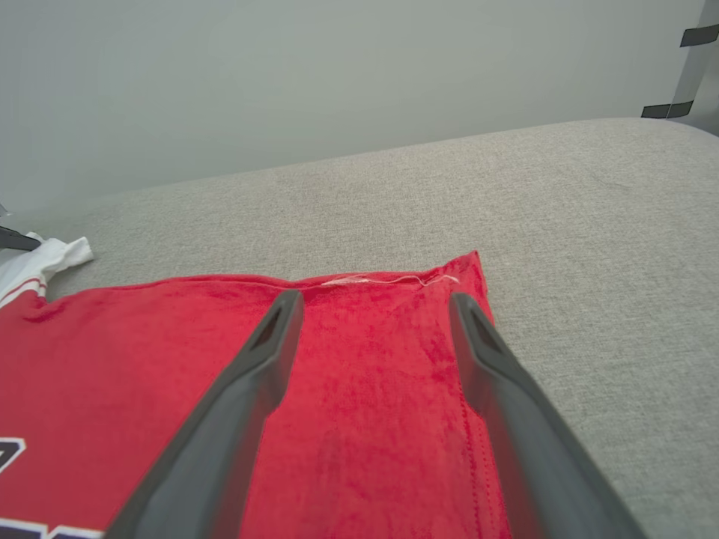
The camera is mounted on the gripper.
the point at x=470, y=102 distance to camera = 51 cm
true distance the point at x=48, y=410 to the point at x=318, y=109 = 48 cm
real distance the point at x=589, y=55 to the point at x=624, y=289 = 43 cm
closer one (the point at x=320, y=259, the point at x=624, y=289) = the point at x=624, y=289
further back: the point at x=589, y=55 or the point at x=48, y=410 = the point at x=589, y=55
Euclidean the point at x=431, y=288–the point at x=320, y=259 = 8 cm
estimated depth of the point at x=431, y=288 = 19 cm
